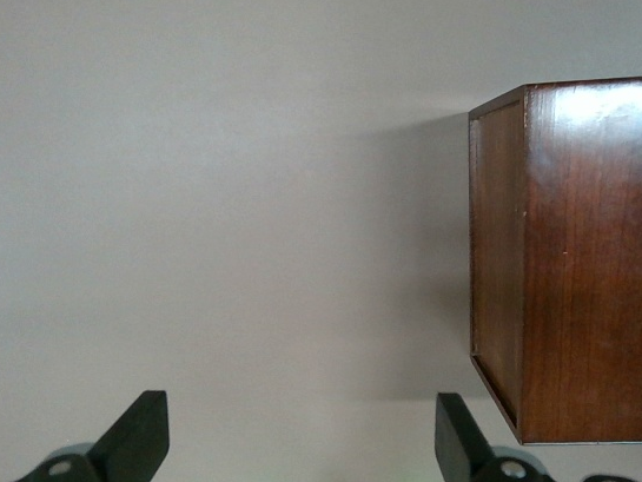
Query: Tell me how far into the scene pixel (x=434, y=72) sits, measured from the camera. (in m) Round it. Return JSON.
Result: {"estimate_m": 0.60}
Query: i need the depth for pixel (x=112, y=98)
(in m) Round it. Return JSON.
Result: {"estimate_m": 0.64}
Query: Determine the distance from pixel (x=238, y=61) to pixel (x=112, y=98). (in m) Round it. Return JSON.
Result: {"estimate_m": 0.18}
